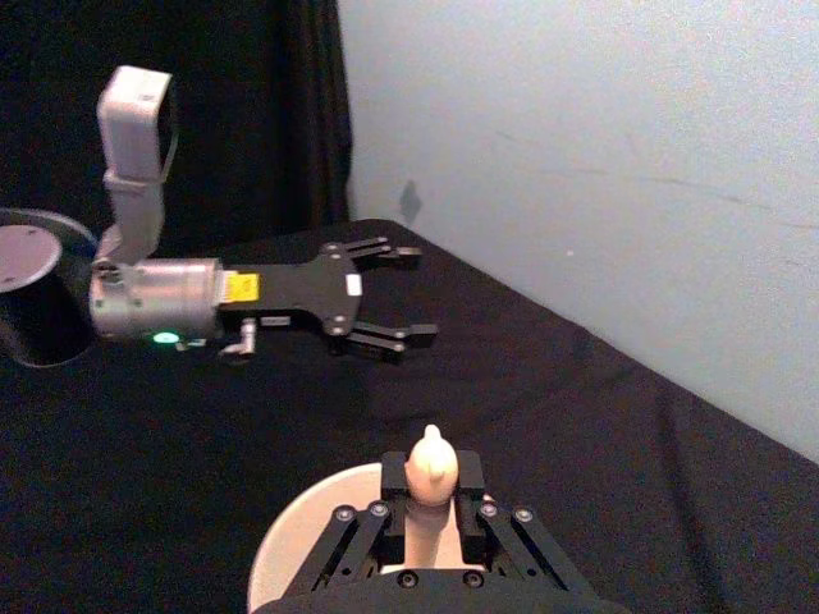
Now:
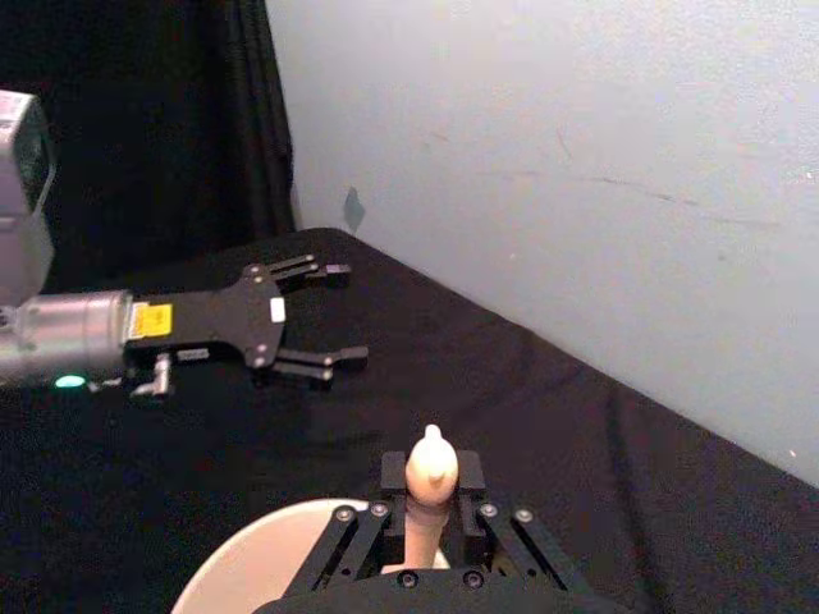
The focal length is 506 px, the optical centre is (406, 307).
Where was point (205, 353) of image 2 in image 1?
[286, 321]
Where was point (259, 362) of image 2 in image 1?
[337, 331]
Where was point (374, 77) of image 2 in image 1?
[442, 75]
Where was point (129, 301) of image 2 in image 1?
[221, 268]
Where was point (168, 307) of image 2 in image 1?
[255, 276]
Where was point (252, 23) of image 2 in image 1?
[324, 20]
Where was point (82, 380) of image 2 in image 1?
[177, 337]
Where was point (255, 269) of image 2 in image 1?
[332, 246]
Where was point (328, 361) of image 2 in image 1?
[400, 335]
